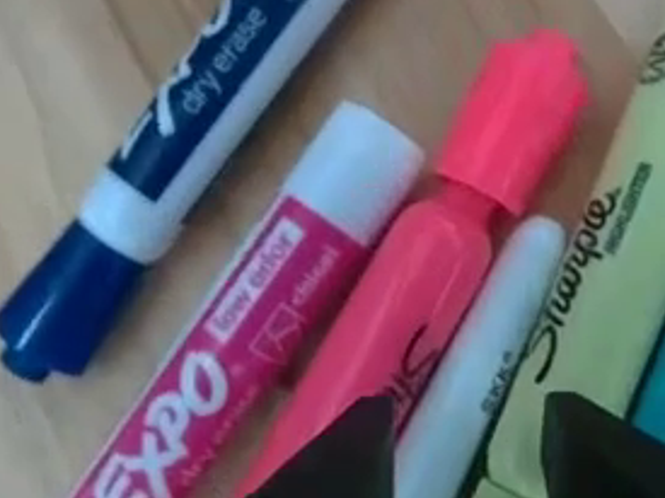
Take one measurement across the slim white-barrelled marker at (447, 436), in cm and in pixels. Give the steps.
Physical size: about 1.1 cm
Edges: (410, 421), (477, 448)
Size in pixels = sqrt((477 - 410)^2 + (448 - 421)^2) = 72 px
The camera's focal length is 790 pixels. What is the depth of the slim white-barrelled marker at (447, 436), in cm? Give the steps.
Distance from the camera = focal length * physical size / size in pixels = 790 * 1.1 / 72 = 12.1 cm
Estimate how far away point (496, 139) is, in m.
0.121
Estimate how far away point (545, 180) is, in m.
0.133
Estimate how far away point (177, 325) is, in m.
0.144
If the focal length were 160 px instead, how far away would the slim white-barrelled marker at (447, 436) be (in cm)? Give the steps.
Distance from the camera = focal length * physical size / size in pixels = 160 * 1.1 / 72 = 2.4 cm
